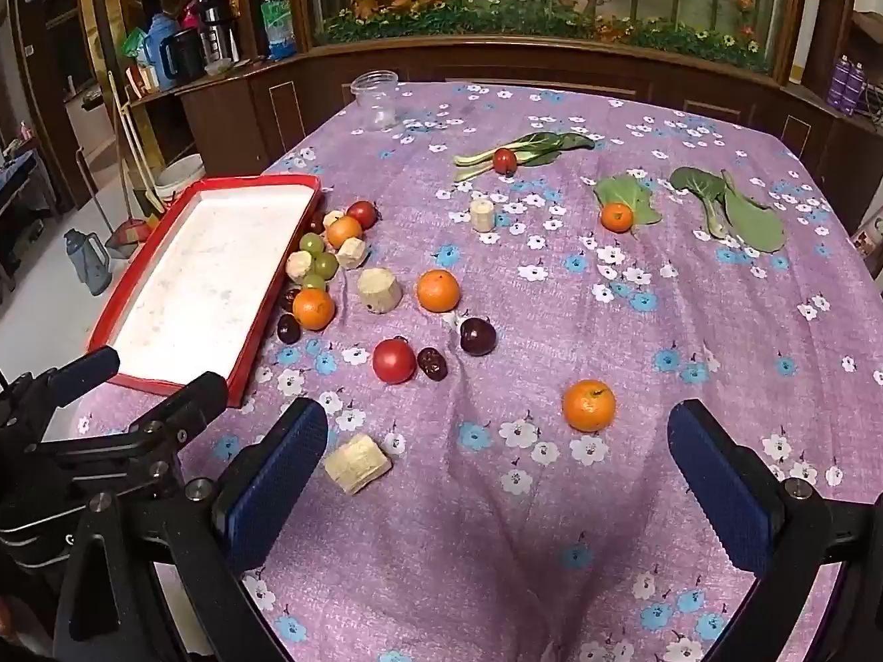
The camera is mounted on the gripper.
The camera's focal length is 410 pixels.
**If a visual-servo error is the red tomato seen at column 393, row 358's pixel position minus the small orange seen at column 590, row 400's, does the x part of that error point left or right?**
Left

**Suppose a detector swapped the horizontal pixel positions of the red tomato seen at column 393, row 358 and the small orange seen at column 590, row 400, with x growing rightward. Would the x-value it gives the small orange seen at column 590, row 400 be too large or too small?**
Too small

